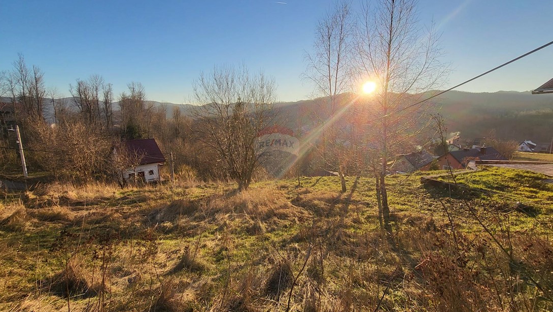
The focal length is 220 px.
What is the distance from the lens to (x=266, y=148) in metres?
19.1

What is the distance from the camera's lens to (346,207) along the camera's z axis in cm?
731

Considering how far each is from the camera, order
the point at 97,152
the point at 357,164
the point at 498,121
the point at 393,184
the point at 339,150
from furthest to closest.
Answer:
1. the point at 498,121
2. the point at 97,152
3. the point at 393,184
4. the point at 339,150
5. the point at 357,164

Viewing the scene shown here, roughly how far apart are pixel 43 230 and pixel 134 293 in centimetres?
407

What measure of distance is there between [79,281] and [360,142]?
7526 millimetres

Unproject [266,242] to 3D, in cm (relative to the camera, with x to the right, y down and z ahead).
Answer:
(-21, 176, 451)

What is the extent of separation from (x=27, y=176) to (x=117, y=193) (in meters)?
15.2

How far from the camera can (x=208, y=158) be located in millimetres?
22477

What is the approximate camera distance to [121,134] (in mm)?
30292

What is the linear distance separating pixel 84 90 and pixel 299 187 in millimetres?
43027

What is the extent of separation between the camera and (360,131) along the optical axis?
7.56 meters

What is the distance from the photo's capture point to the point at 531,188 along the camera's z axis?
7252 mm

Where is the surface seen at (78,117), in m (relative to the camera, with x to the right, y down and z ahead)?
(-28.86, -5.69, 31.98)

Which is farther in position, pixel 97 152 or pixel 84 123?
pixel 84 123

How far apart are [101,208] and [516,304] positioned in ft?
29.6

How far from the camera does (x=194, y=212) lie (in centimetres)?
646

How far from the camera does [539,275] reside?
2334 mm

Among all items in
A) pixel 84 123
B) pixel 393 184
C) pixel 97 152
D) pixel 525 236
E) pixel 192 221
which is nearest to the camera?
pixel 525 236

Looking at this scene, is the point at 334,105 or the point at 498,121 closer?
the point at 334,105

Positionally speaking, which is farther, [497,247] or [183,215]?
[183,215]

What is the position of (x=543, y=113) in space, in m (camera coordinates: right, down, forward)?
(79.20, -12.77, 64.84)

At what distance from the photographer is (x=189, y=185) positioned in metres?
12.0

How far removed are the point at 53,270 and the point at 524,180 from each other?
12.9m
